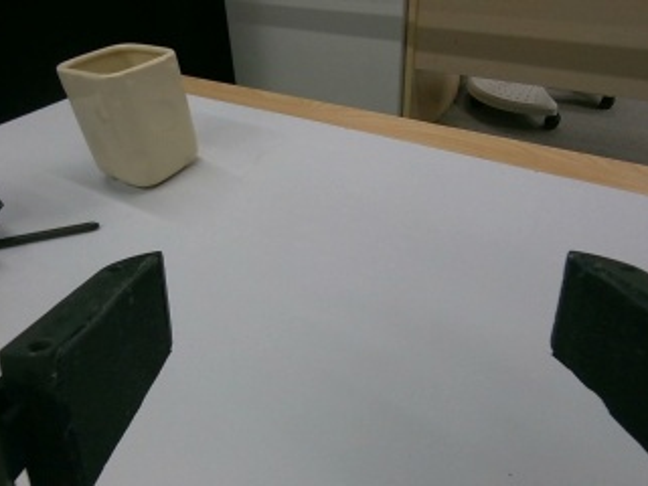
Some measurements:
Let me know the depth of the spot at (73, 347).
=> About 2.4 inches from the camera.
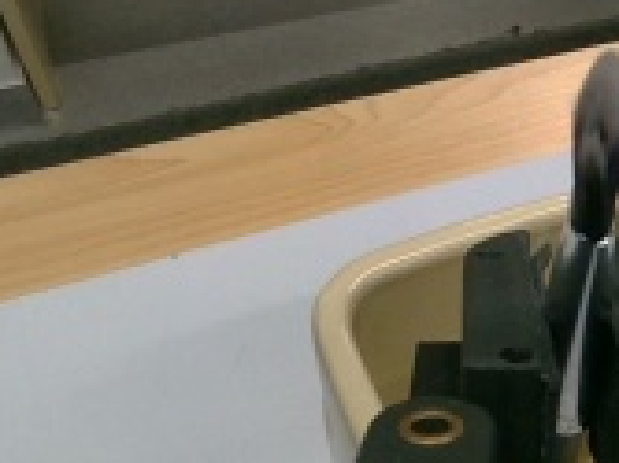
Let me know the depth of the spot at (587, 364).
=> About 3.5 inches from the camera.
